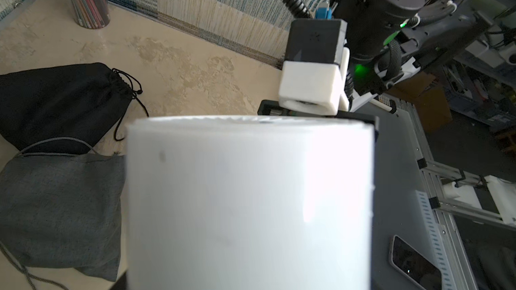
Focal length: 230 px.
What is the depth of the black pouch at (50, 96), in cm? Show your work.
Physical size: about 12.2 cm
Edge pixels: (48, 67), (55, 137)
Size in pixels = sqrt((55 - 48)^2 + (137 - 67)^2) = 70 px
Depth = focal length * physical size / size in pixels = 230 * 12.2 / 70 = 40.1 cm
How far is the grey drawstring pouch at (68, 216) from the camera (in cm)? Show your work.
Physical size: about 24.2 cm
Edge pixels: (28, 146), (105, 279)
Size in pixels = sqrt((105 - 28)^2 + (279 - 146)^2) = 154 px
Depth = focal length * physical size / size in pixels = 230 * 24.2 / 154 = 36.1 cm
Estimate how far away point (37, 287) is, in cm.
34.4
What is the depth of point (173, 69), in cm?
61.9
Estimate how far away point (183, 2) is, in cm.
68.6
